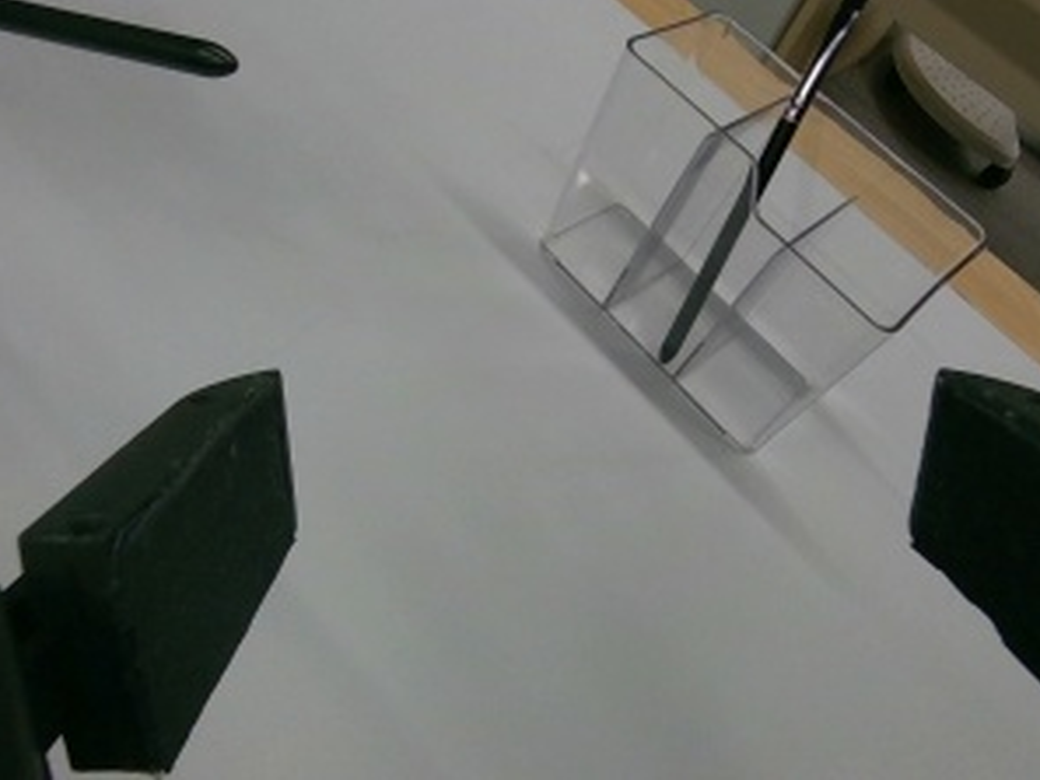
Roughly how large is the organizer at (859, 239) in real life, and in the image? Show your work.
Physical span ≈ 12.3 cm
Opposite edges: (610, 91), (870, 351)
Span in the image = √((870 − 610)² + (351 − 91)²) = 368 px
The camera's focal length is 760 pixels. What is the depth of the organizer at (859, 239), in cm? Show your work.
Distance from the camera = focal length × physical span / span in the image = 760 × 12.3 / 368 = 25.4 cm
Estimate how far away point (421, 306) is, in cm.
29.3
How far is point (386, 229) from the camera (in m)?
0.309
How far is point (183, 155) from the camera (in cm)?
29.9
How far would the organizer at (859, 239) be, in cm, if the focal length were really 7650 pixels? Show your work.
Distance from the camera = focal length × physical span / span in the image = 7650 × 12.3 / 368 = 255.7 cm
